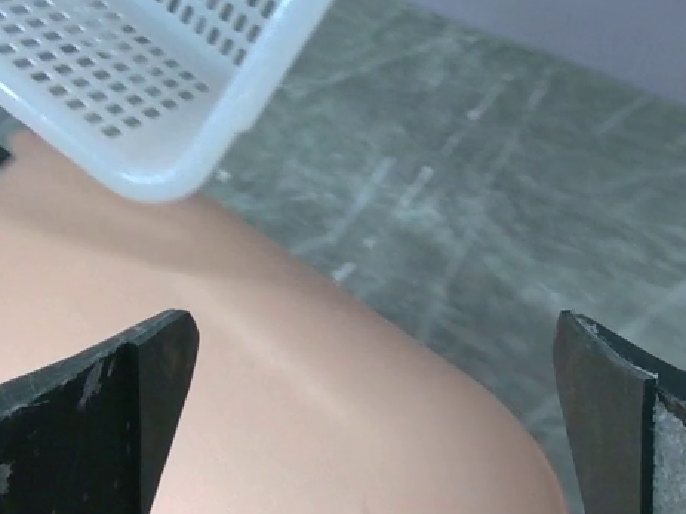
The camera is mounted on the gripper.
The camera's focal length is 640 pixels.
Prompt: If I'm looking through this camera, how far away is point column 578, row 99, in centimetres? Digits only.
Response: 55.9

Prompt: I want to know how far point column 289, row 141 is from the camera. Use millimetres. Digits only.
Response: 644

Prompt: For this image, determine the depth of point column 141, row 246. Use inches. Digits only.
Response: 13.0

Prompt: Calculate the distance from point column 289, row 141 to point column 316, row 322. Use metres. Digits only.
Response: 0.386

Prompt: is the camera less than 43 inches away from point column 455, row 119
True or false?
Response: True

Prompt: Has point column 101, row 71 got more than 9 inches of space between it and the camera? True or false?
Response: True

